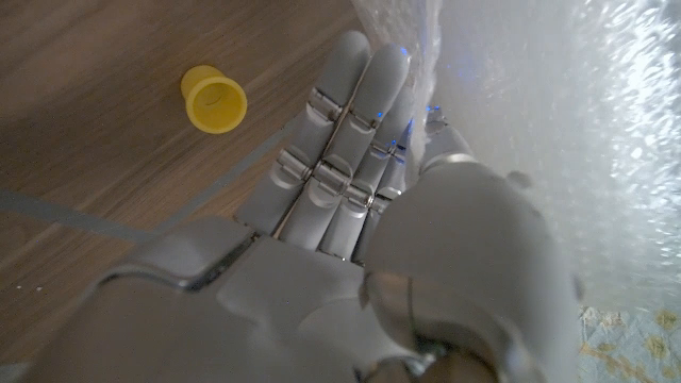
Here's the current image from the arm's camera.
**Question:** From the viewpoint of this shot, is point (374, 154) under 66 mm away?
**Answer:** No.

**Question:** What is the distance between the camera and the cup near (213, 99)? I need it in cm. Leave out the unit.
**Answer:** 25.2

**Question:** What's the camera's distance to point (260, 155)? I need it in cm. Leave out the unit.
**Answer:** 35.5

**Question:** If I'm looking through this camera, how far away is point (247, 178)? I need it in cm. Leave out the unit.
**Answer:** 37.1

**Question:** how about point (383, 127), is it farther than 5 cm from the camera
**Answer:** Yes.

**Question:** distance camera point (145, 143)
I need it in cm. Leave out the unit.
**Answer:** 24.2

